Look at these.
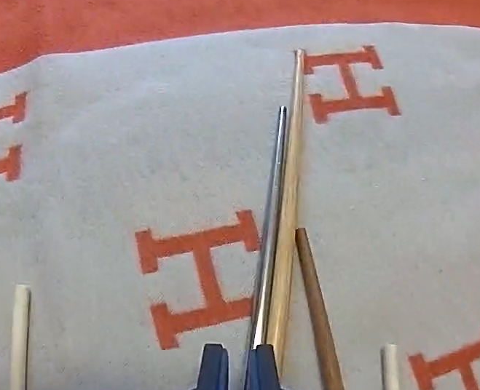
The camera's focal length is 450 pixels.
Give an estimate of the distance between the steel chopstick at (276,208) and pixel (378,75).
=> 9.7 cm
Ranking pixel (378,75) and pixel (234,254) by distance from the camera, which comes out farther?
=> pixel (378,75)
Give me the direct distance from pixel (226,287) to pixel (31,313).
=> 7.3 cm
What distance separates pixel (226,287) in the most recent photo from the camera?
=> 16.0 cm
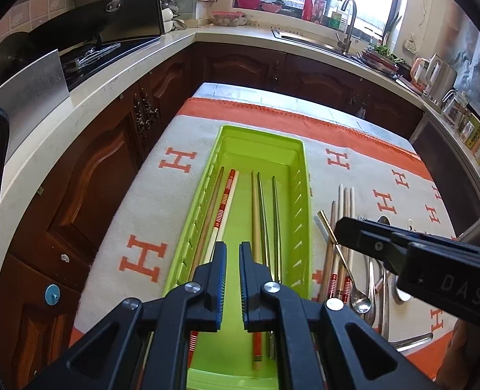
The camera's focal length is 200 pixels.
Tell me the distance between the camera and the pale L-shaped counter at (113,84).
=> 27.0 cm
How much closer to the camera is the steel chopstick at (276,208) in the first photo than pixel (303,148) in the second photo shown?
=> 9.7 cm
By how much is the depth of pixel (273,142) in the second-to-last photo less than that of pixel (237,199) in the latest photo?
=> 7.4 cm
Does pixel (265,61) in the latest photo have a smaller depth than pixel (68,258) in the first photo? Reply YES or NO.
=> NO
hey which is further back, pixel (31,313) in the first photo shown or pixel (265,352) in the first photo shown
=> pixel (31,313) in the first photo shown
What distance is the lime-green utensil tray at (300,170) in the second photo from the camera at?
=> 26.1 cm
